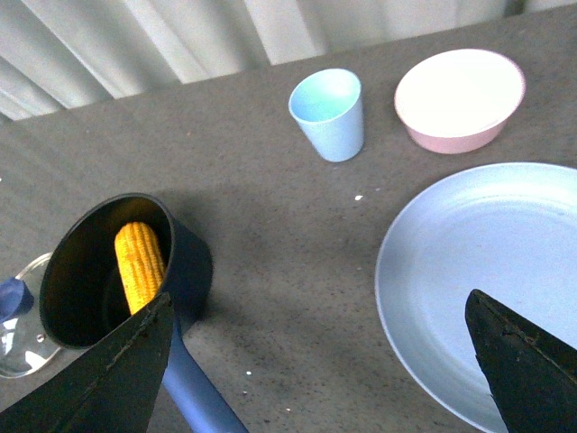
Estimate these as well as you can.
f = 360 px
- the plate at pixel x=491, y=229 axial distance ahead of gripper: 197mm
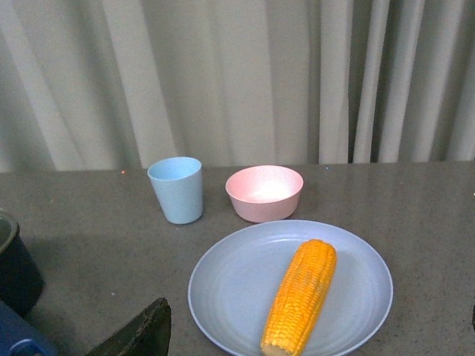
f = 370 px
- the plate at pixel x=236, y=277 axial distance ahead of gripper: 270mm
